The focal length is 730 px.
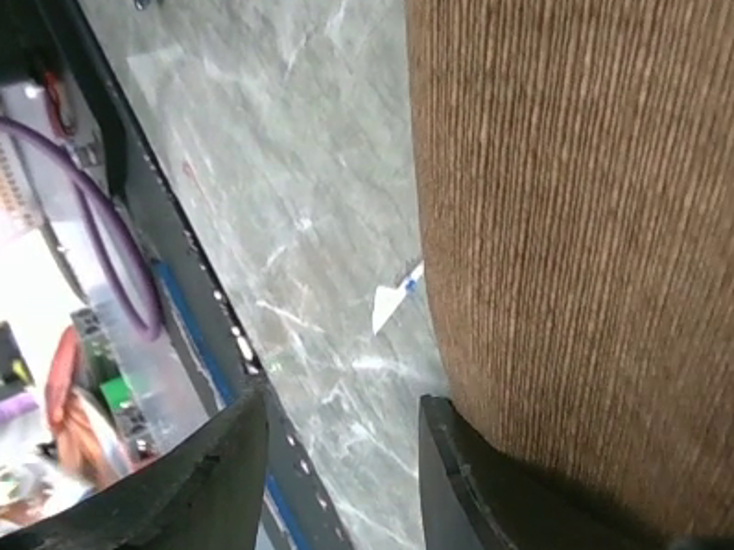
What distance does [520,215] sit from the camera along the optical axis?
8.8cm

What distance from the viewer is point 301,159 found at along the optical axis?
0.535 ft

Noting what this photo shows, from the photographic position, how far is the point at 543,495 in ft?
0.295

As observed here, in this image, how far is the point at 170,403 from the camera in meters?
0.493

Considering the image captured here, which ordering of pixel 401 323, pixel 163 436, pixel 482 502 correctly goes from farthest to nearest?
pixel 163 436
pixel 401 323
pixel 482 502

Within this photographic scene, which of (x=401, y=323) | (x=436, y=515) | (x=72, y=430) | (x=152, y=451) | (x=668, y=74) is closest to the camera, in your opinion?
(x=668, y=74)

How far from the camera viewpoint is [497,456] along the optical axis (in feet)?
0.348

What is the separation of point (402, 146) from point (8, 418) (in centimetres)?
252.8

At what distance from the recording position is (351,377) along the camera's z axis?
18.6 centimetres

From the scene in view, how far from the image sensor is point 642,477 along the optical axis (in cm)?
8.4

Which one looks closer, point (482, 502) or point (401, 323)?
point (482, 502)

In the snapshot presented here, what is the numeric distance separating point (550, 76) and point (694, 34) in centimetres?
1.7

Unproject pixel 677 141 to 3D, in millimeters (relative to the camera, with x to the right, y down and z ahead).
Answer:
(29, -12, 67)

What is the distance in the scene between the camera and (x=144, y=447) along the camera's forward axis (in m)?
0.768

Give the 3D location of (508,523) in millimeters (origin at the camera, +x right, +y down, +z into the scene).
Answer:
(16, 28, 81)

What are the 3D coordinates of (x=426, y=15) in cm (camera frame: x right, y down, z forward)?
(0.7, -3.2, 9.2)

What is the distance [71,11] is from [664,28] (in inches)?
12.32

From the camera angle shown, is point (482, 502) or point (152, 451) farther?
point (152, 451)

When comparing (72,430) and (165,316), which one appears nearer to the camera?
(165,316)

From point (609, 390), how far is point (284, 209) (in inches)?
4.56

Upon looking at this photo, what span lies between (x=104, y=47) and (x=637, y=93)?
26.8 centimetres

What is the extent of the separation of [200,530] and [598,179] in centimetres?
6.3

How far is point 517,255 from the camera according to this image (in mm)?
90
